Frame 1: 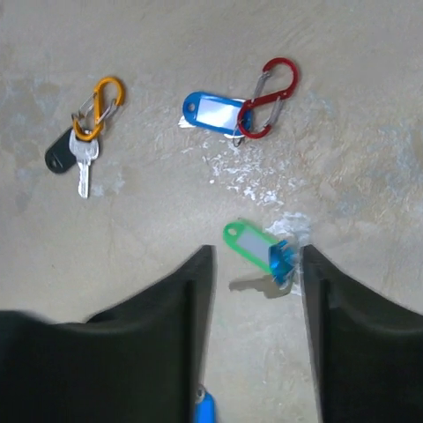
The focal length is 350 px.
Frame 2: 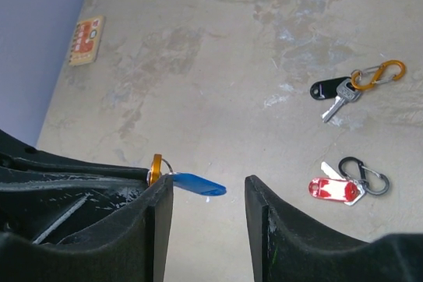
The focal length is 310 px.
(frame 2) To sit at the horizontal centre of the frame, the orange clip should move left.
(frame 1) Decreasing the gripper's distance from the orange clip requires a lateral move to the left.
